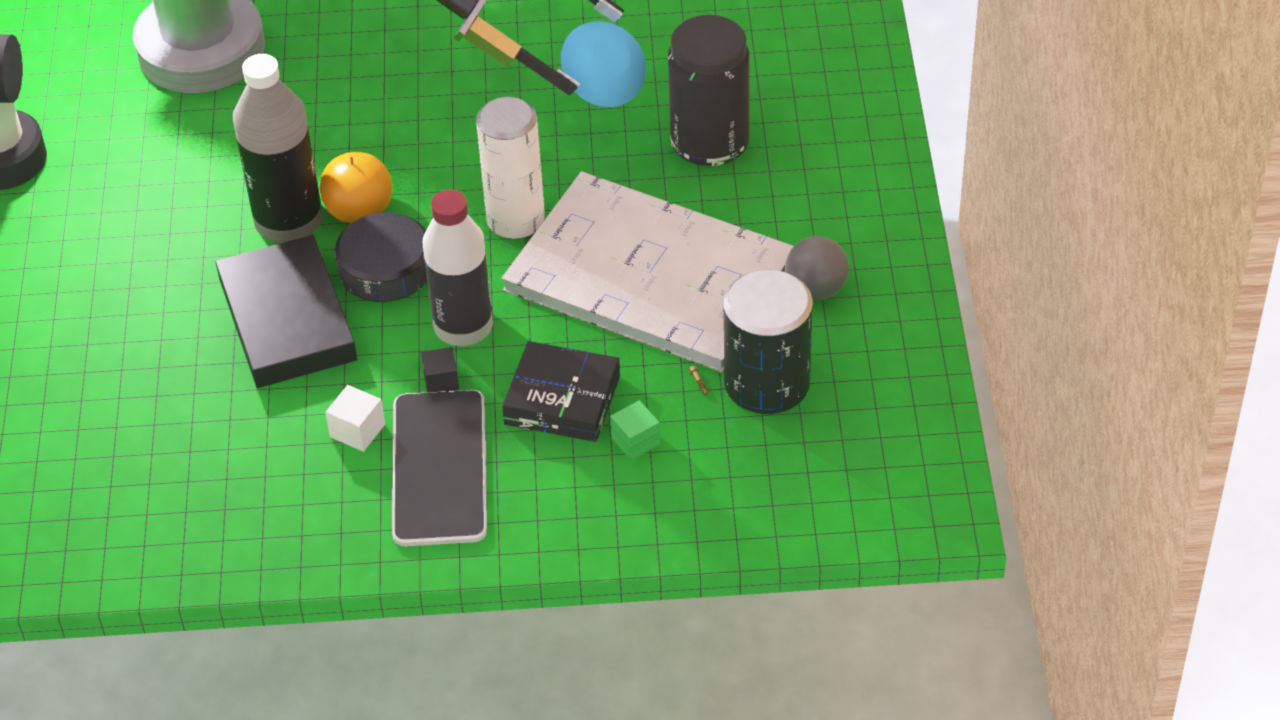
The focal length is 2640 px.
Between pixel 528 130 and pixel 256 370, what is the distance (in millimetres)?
315

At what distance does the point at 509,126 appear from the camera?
2306mm

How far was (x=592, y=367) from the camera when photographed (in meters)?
2.262

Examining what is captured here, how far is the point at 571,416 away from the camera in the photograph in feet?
7.307

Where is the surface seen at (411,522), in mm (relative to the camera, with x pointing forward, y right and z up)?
(2181, -189, -134)

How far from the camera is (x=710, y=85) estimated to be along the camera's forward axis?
2371mm

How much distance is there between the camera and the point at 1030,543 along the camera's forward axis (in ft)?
9.603

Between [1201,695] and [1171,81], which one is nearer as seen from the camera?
[1171,81]

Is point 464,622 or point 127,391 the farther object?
point 464,622

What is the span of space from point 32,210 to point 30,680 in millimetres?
696

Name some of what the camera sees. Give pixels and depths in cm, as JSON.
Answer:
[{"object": "can", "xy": [511, 167], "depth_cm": 232.8}, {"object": "bottle", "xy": [276, 154], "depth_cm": 232.4}]

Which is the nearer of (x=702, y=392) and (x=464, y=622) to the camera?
(x=702, y=392)

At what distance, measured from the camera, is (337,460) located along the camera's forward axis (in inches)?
88.08

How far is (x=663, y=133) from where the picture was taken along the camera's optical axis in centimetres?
248.6

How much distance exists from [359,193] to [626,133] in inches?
10.70

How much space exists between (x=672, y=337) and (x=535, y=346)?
0.393 ft

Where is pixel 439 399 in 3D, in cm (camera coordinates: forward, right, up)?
(226.8, -17.2, -3.4)

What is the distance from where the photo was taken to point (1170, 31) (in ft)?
6.817
